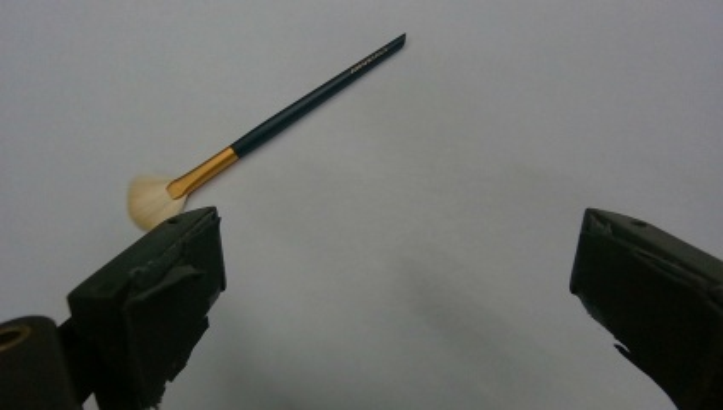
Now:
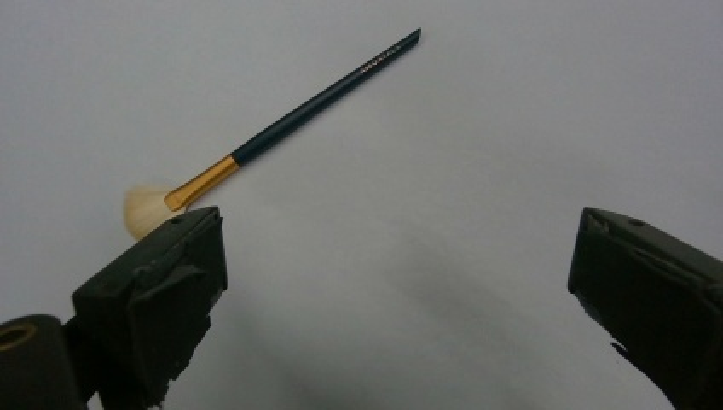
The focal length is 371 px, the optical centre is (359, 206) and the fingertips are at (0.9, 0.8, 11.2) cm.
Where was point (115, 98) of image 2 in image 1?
[120, 98]
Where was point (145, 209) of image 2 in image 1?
[148, 197]
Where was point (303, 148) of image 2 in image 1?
[299, 141]
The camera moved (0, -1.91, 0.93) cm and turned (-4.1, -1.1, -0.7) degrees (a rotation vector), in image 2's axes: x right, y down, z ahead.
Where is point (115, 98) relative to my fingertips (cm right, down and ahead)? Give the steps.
Same point in image 1: (120, 98)
Lens distortion: small
With the camera's turn undone = (120, 98) rotated by (4.1, 1.1, 0.7) degrees = (126, 67)
Parallax in y = 67 − 98 = -31 px
Pixels from centre = 67 − 206 = -139 px
Depth = (focal length × move down − pixels from centre × move ahead) ÷ parallax = (371 × (-1.91) − (-139) × 0.93) ÷ (-31) = (-708.61 − (-129.27)) ÷ (-31) = -579.34 ÷ (-31) = 18.7 cm
Right of the camera ≈ -12.5 cm
Down from the camera ≈ -5.5 cm
Offset = (right, down, depth) − fingertips = (-12.5, -5.5, 18.7) − (0.9, 0.8, 11.2) = (-13.4, -6.3, 7.5) cm
Would the fingertips close on that exact spot? no
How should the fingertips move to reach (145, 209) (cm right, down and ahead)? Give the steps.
Same point in image 1: (148, 197)
Lens distortion: small
With the camera's turn undone = (148, 197) rotated by (4.1, 1.1, 0.7) degrees = (157, 168)
Parallax in y = 168 − 209 = -41 px
Pixels from centre = 168 − 206 = -38 px
Depth = (focal length × move down − pixels from centre × move ahead) ÷ parallax = (371 × (-1.91) − (-38) × 0.93) ÷ (-41) = (-708.61 − (-35.34)) ÷ (-41) = -673.27 ÷ (-41) = 16.4 cm
Right of the camera = (x − centre x) × depth ÷ focal length = (145 − 359) × 16.4 ÷ 371 = -9.5 cm
Down from the camera = (y − centre y) × depth ÷ focal length = (209 − 206) × 16.4 ÷ 371 = 0.1 cm
Offset = (right, down, depth) − fingertips = (-9.5, 0.1, 16.4) − (0.9, 0.8, 11.2) = (-10.4, -0.7, 5.2) cm
Would the fingertips close on that exact spot? no
